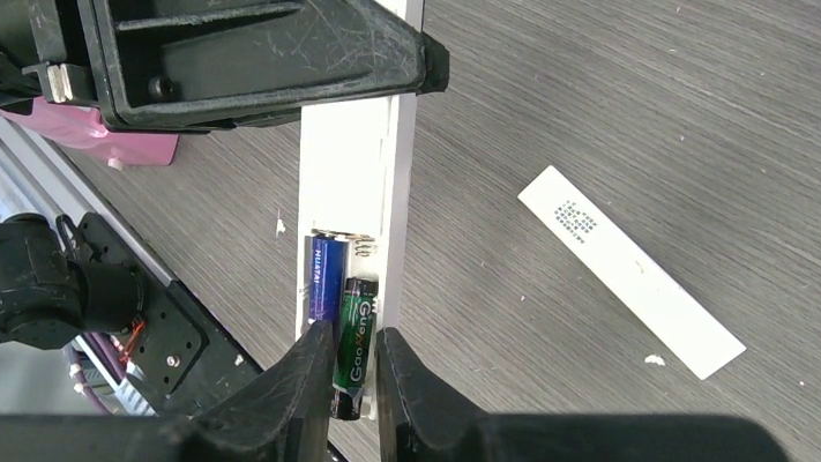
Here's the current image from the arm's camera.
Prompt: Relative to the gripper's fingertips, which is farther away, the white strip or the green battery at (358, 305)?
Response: white strip

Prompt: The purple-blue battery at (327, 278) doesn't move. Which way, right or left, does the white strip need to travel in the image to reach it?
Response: left

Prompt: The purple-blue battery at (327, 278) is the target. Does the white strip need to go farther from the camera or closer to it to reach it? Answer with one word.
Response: closer

